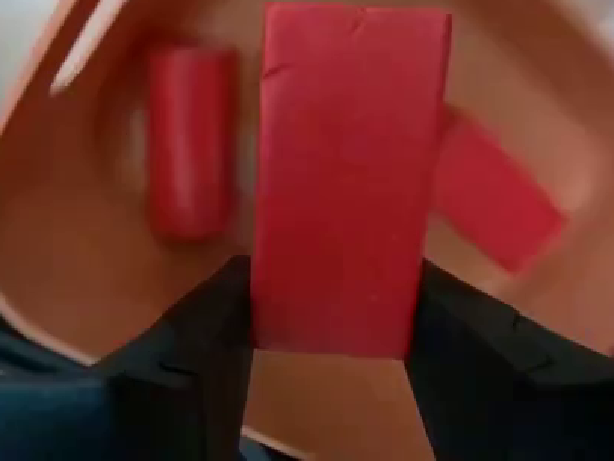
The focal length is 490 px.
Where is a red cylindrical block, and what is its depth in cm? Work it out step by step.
Position in the image: (191, 70)
Opposite edges: (189, 239), (192, 47)
Size in the image = √((192 − 189)² + (239 − 47)²) = 192 px
Actual size ≈ 6.2 cm
Distance from the camera = focal length × actual size / size in the image = 490 × 6.2 / 192 = 15.8 cm
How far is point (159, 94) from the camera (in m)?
0.15
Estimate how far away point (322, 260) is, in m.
0.08
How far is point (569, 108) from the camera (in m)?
0.18
